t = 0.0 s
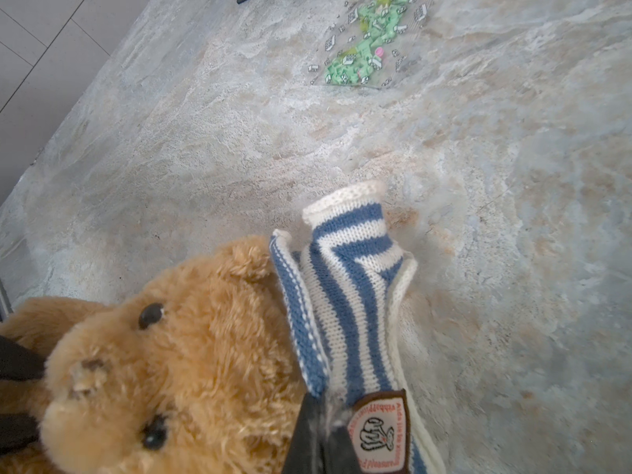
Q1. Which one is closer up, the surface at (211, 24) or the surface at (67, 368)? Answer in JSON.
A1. {"value": "surface at (67, 368)"}

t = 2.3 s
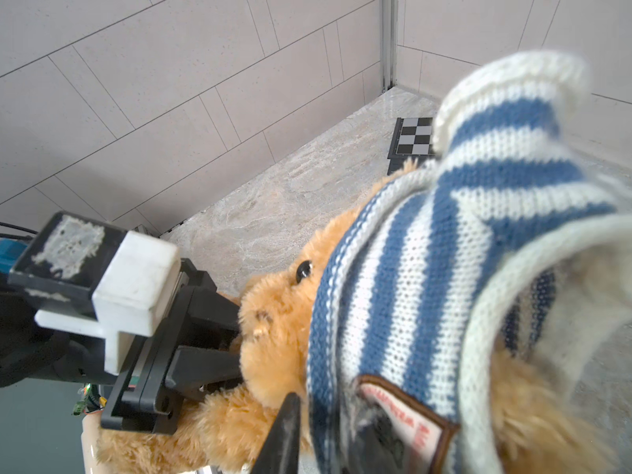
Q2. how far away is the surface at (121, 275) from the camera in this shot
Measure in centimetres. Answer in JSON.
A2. {"value_cm": 10.2}

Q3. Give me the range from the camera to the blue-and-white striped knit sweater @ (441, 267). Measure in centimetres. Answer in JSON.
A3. {"value_cm": 7.3}

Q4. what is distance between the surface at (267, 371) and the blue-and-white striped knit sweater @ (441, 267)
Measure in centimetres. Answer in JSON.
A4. {"value_cm": 7.5}

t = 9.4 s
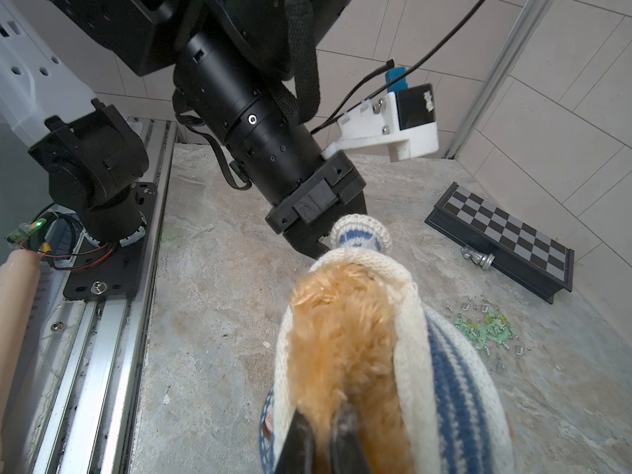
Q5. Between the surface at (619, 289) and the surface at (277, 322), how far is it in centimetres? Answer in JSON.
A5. {"value_cm": 59.4}

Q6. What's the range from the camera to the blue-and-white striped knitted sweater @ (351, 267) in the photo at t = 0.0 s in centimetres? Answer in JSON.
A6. {"value_cm": 11.0}

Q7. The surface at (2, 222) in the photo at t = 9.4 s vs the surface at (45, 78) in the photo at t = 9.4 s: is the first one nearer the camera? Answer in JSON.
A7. {"value": false}

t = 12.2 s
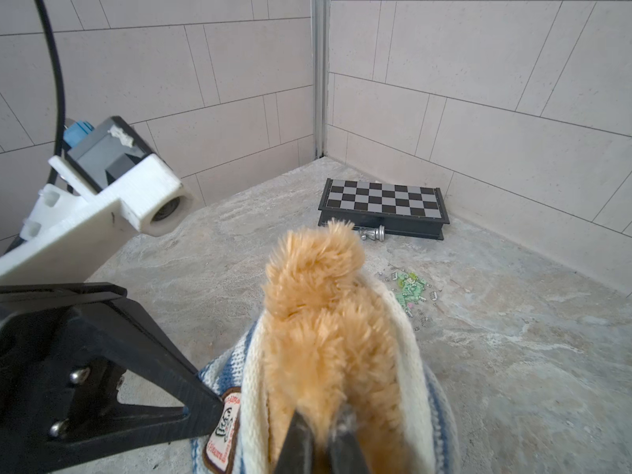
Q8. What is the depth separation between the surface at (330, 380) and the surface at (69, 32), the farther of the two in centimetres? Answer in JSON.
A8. {"value_cm": 35.2}

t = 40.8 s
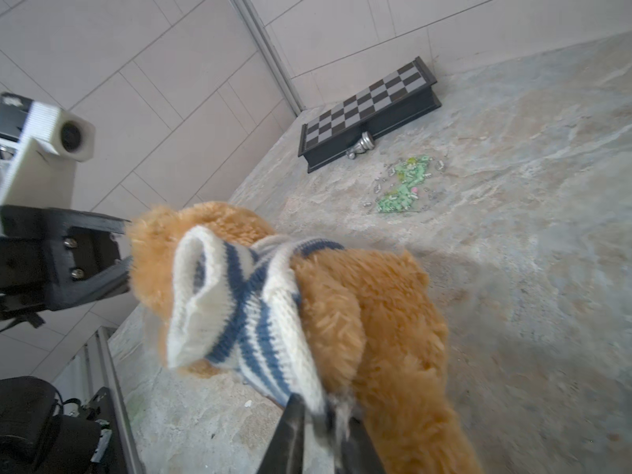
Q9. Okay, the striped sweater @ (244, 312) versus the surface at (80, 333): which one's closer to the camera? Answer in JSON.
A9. {"value": "striped sweater @ (244, 312)"}

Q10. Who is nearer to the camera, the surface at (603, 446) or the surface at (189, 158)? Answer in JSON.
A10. {"value": "surface at (603, 446)"}

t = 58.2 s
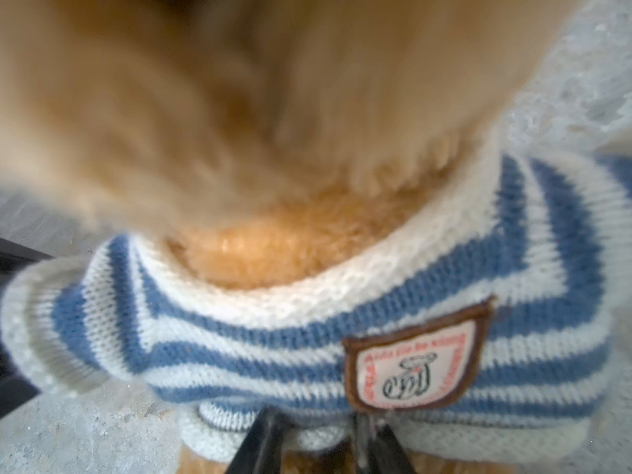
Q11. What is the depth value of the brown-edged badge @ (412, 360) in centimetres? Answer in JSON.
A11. {"value_cm": 6.4}

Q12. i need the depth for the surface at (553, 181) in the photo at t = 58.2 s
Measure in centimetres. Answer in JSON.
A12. {"value_cm": 6.9}

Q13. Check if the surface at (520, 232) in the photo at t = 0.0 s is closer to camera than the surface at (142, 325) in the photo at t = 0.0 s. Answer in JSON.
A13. {"value": false}

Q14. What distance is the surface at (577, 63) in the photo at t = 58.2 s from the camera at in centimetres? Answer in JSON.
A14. {"value_cm": 16.7}

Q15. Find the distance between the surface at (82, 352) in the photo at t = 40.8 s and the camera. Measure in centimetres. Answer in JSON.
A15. {"value_cm": 54.9}

